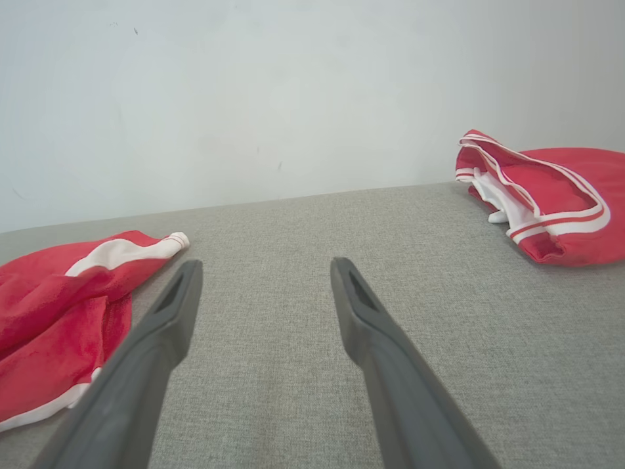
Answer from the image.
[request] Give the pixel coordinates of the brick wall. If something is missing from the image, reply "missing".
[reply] missing
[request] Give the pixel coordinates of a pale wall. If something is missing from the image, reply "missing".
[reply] (x=186, y=98)
